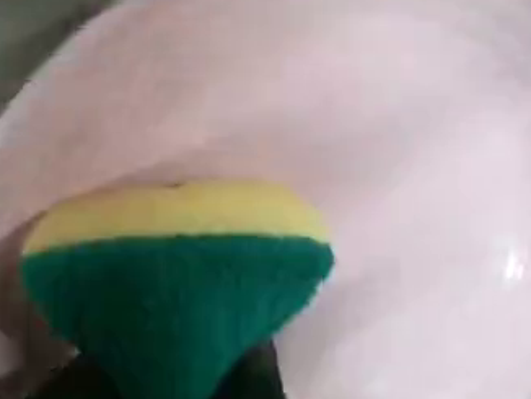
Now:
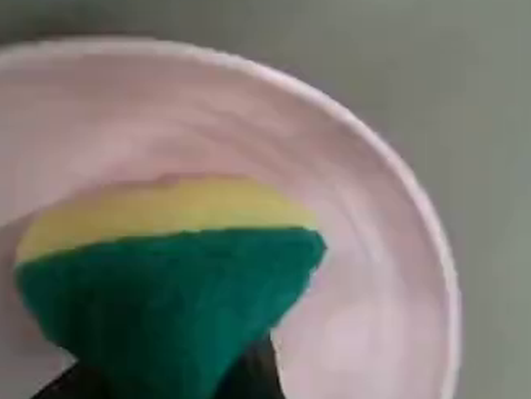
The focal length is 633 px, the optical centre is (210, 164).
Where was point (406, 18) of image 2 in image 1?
out of view
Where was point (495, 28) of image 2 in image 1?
out of view
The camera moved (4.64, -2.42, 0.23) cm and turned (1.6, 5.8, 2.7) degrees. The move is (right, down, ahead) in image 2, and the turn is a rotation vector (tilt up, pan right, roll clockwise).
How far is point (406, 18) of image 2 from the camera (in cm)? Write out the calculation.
Match in image 1: out of view, so can't triangulate
Estimated depth ≈ 16.8 cm
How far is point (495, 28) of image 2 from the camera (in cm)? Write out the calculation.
Match in image 1: out of view, so can't triangulate
Estimated depth ≈ 17.8 cm
